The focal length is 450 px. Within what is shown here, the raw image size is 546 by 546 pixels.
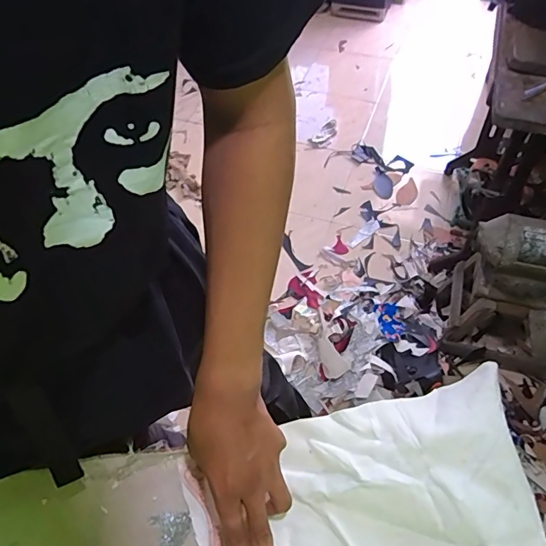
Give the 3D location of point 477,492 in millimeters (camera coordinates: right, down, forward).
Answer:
(205, 218, 441)

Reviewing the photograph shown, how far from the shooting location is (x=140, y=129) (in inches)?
10.20

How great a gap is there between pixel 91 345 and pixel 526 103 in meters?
0.88

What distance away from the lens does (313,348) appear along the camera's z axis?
141.1cm

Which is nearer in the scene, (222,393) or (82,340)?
(82,340)

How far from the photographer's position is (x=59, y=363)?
349 mm

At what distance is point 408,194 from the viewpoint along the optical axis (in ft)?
5.90

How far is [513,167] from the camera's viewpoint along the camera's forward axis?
1.14 meters

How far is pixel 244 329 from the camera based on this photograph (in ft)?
1.29

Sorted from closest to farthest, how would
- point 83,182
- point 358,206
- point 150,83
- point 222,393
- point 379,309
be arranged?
point 150,83
point 83,182
point 222,393
point 379,309
point 358,206

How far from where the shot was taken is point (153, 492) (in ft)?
1.58

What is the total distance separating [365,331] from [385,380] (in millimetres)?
165

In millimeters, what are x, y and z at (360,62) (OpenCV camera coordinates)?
(492, -1167, 2461)

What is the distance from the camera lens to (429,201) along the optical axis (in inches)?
69.90

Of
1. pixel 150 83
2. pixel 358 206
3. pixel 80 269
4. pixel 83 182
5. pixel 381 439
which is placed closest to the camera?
pixel 150 83

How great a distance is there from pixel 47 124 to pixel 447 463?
462mm

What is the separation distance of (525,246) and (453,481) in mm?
674

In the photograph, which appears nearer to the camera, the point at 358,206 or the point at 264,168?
the point at 264,168

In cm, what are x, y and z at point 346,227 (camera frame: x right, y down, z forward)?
(28.3, -17.4, 170.7)

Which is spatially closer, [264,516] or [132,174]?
[132,174]

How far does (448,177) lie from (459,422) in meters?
1.50

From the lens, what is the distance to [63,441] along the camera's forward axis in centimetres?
40.3

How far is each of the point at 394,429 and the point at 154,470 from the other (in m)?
0.26
